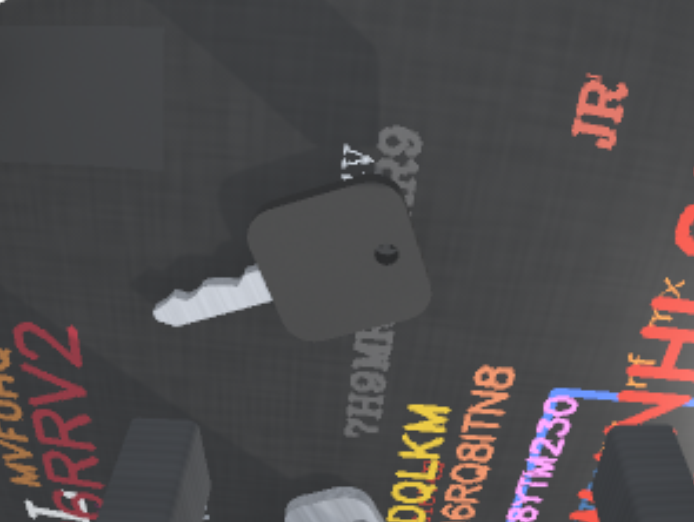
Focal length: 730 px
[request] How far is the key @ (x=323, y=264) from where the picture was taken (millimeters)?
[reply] 121 millimeters
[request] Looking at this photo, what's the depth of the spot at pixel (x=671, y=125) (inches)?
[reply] 4.3 inches
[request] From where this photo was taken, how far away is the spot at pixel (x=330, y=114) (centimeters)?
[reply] 11.2 centimeters
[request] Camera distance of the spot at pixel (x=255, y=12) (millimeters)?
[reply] 105 millimeters
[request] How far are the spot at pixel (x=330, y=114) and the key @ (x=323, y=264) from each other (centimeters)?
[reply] 2.5 centimeters
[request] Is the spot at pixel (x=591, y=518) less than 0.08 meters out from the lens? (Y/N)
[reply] N
